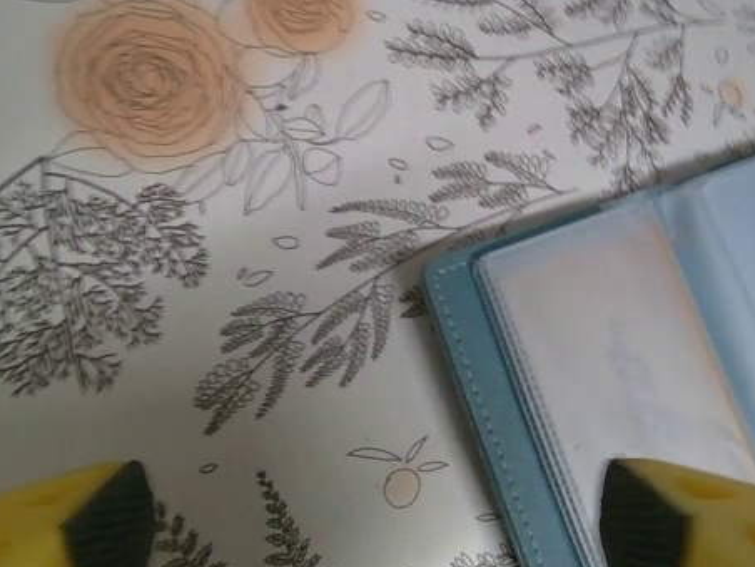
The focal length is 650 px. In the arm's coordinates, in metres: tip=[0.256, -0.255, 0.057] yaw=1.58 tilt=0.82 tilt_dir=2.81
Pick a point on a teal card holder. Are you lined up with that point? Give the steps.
Teal card holder: pixel (699, 321)
Going straight down, the gripper lands at: (306, 481)
Offset right in the image ≈ 0.098 m
Offset up in the image ≈ 0.036 m
Image right, in the arm's axes = (cos(yaw), sin(yaw)) = (cos(1.58), sin(1.58)) = (-0.009, 1.000)
Image up, in the arm's axes = (-sin(yaw), cos(yaw)) = (-1.000, -0.009)
Move = offset right · image right + offset up · image up = 0.098 · (-0.009, 1.000) + 0.036 · (-1.000, -0.009) = (-0.037, 0.098) m
Target = tip + move = (0.256, -0.255) + (-0.037, 0.098) = (0.219, -0.157) m
Length of the move = √((-0.037)² + 0.098²) = 0.105 m
Lined up (within 0.02 m)? 0.105 ≥ 0.02, so no
